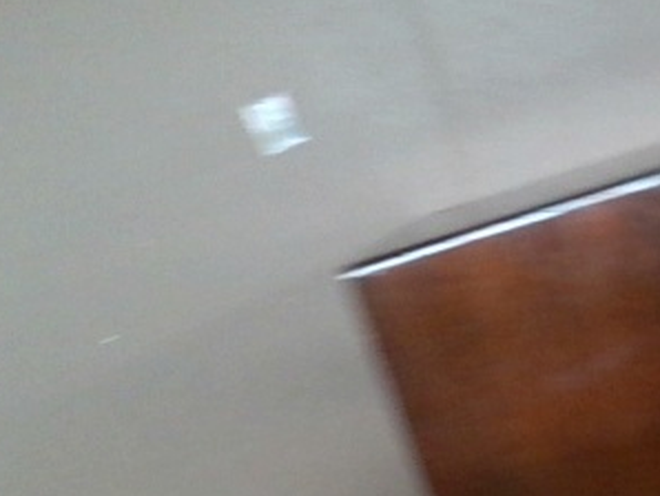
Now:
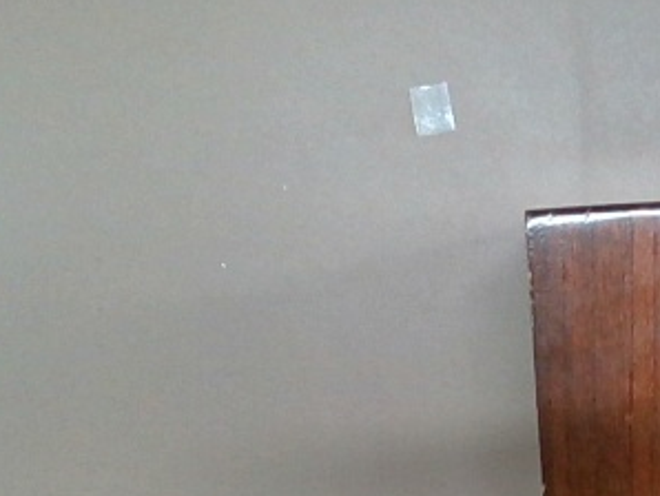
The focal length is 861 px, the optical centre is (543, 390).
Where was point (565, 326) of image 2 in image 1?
[426, 380]
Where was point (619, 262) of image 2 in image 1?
[462, 299]
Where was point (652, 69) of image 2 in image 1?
[498, 20]
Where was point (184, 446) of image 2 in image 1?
out of view
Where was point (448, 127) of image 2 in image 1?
[298, 138]
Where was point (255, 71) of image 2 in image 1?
[80, 129]
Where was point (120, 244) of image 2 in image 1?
[1, 342]
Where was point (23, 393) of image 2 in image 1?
out of view
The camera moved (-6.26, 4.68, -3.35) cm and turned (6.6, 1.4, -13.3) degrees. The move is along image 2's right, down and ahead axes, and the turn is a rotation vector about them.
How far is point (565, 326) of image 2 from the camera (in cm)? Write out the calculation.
In image 1: (426, 380)
Lens distortion: small
With the camera's turn undone = (426, 380) rotated by (-6.6, -1.4, 13.3) degrees = (398, 449)
Parallax in x = 398 - 565 = -167 px
Pixels from centre = 398 - 543 = -145 px
Depth = (focal length * move right - pixels from centre * move ahead) / parallax = (861 * (-6.26) - (-145) * (-3.35)) / (-167) = (-5389.86 - 485.75) / (-167) = -5875.61 / (-167) = 35.2 cm
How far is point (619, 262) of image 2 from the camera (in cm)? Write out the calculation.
In image 1: (462, 299)
Lens distortion: small
With the camera's turn undone = (462, 299) rotated by (-6.6, -1.4, 13.3) degrees = (453, 379)
Parallax in x = 453 - 619 = -166 px
Pixels from centre = 453 - 543 = -90 px
Depth = (focal length * move right - pixels from centre * move ahead) / parallax = (861 * (-6.26) - (-90) * (-3.35)) / (-166) = (-5389.86 - 301.5) / (-166) = -5691.36 / (-166) = 34.3 cm
